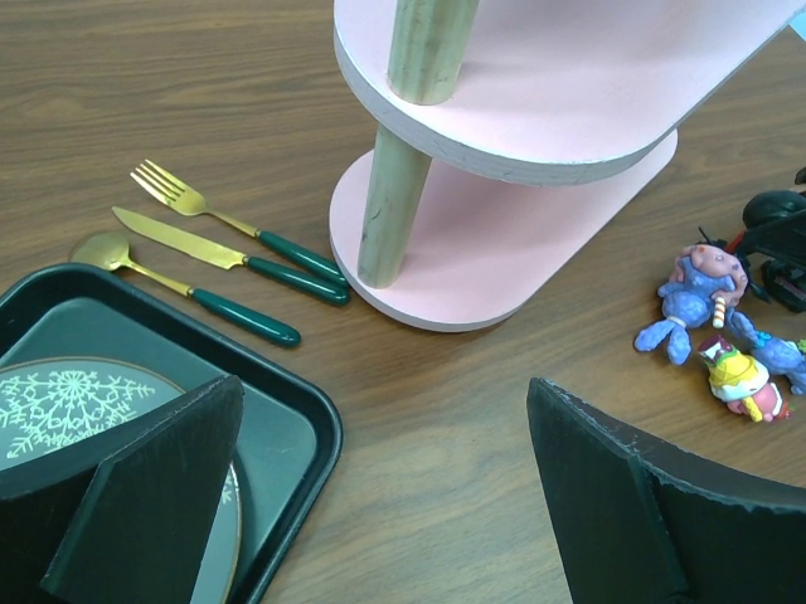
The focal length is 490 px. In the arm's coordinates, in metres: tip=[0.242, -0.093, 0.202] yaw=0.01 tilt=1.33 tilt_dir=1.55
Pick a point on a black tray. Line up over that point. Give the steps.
Black tray: at (68, 308)
Spot straight below the gripper: (356, 483)
Offset right in the picture ≈ -0.205 m
Offset up in the picture ≈ 0.108 m
Picture right, in the arm's axes = (cos(yaw), sin(yaw)) = (cos(0.01), sin(0.01)) = (1.000, 0.010)
Picture up, in the arm's axes = (-sin(yaw), cos(yaw)) = (-0.010, 1.000)
Move = offset right × picture right + offset up × picture up = -0.205 × (1.000, 0.010) + 0.108 × (-0.010, 1.000) = (-0.206, 0.106) m
New position = tip + move = (0.242, -0.093) + (-0.206, 0.106) = (0.036, 0.013) m
Length of the move = √((-0.206)² + 0.106²) = 0.232 m
Lined up to begin with (within 0.02 m)? 0.232 ≥ 0.02, so no
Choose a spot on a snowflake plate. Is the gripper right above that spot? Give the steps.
Snowflake plate: at (57, 402)
Spot straight below the gripper: (356, 483)
Offset right in the picture ≈ -0.185 m
Offset up in the picture ≈ 0.039 m
Picture right, in the arm's axes = (cos(yaw), sin(yaw)) = (cos(0.01), sin(0.01)) = (1.000, 0.010)
Picture up, in the arm's axes = (-sin(yaw), cos(yaw)) = (-0.010, 1.000)
Move = offset right × picture right + offset up × picture up = -0.185 × (1.000, 0.010) + 0.039 × (-0.010, 1.000) = (-0.185, 0.037) m
New position = tip + move = (0.242, -0.093) + (-0.185, 0.037) = (0.057, -0.056) m
Length of the move = √((-0.185)² + 0.037²) = 0.189 m
Lined up (within 0.02 m)? 0.189 ≥ 0.02, so no
